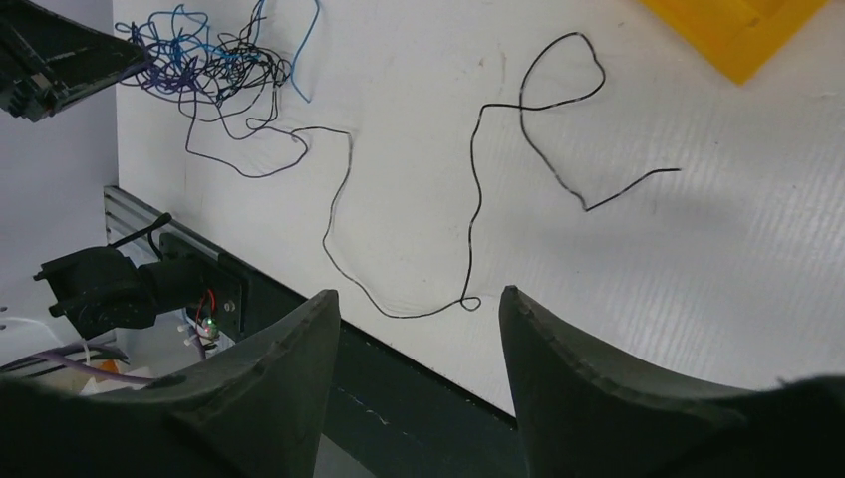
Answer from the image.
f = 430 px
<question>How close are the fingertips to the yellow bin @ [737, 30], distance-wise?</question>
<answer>About 16.9 cm straight-line.</answer>
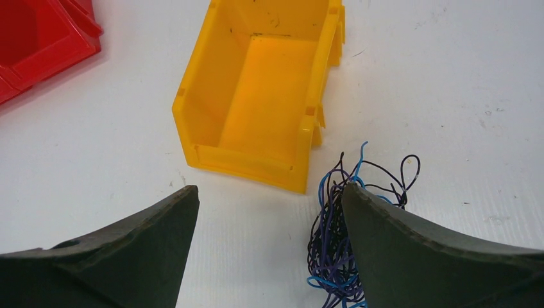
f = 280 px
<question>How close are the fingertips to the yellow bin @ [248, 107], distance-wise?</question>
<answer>About 17.6 cm straight-line.</answer>
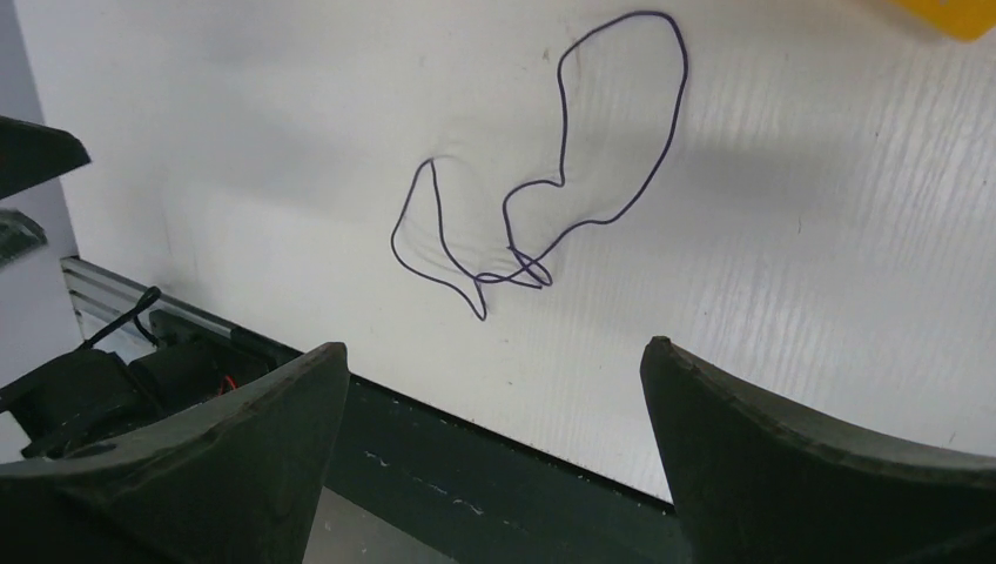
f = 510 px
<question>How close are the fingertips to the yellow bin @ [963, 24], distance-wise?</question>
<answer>About 19.5 cm straight-line.</answer>
